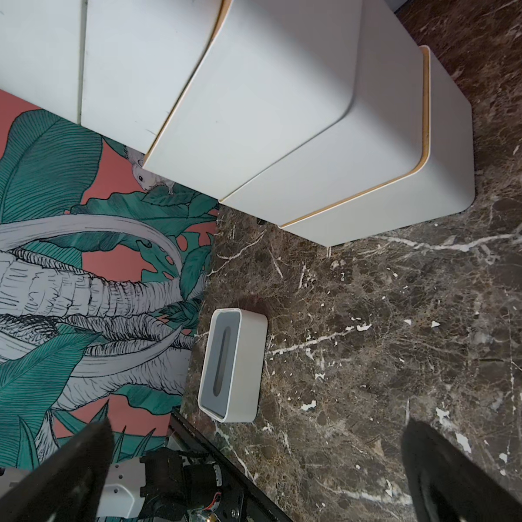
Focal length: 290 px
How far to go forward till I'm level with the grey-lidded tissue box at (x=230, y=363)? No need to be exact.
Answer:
Approx. 32 cm.
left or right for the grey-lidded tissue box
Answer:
Left.
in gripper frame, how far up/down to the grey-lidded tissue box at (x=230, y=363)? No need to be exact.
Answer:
28 cm down.
